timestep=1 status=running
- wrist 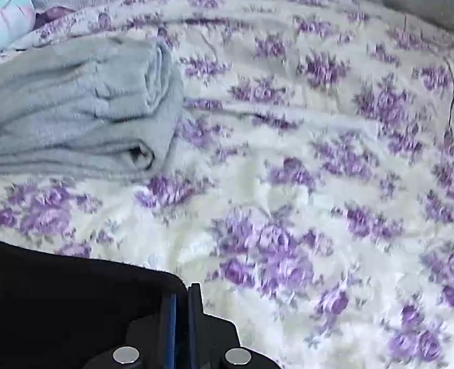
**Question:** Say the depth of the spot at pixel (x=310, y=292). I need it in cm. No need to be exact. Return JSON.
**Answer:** {"value_cm": 18}

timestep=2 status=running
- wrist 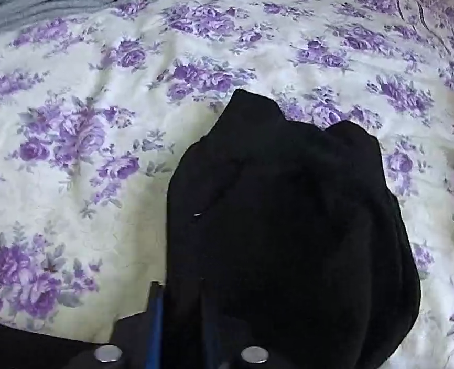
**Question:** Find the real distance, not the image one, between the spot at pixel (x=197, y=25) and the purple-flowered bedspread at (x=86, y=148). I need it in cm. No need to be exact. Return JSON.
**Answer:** {"value_cm": 16}

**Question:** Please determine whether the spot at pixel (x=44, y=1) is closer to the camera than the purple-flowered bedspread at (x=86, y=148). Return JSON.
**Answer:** {"value": false}

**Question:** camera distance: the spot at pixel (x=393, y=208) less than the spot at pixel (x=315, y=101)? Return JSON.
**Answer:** {"value": true}

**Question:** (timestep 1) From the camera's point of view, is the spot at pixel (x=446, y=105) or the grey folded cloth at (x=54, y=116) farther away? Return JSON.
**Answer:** {"value": "spot at pixel (x=446, y=105)"}

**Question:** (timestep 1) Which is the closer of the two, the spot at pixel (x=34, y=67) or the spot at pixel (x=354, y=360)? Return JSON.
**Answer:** {"value": "spot at pixel (x=354, y=360)"}

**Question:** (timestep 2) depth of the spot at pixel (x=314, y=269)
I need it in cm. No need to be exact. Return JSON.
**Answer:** {"value_cm": 12}

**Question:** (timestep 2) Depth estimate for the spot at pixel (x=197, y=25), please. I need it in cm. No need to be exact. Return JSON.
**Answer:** {"value_cm": 26}

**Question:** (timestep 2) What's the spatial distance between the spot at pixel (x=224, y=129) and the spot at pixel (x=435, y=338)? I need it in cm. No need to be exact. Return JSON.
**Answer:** {"value_cm": 15}

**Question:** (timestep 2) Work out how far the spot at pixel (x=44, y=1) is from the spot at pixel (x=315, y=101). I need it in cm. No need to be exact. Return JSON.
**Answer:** {"value_cm": 30}

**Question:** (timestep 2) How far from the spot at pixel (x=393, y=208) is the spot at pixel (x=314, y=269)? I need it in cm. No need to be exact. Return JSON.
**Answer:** {"value_cm": 5}

